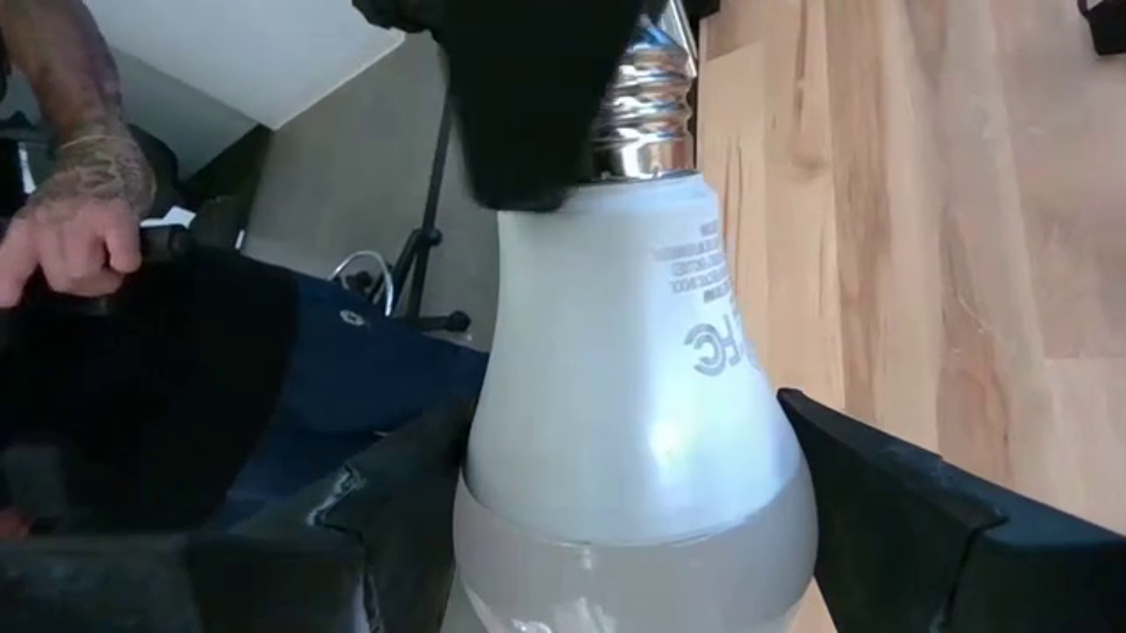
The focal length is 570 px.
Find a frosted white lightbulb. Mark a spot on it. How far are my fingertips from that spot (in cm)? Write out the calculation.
Where the fingertips would meet: at (628, 416), depth ≈ 10.9 cm
Frosted white lightbulb: at (636, 516), depth ≈ 7.0 cm
Ahead = object depth - fingertip depth = 7.0 - 10.9 = -3.9 cm
Right of the fingertips ≈ -0.3 cm
Down from the fingertips ≈ 0.6 cm
Total distance = √(ahead² + right² + down²) = √((-3.9)² + (-0.3)² + 0.6²) = 4.0 cm
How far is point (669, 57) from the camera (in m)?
0.073
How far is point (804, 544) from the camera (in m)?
0.080
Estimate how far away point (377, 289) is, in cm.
199.0
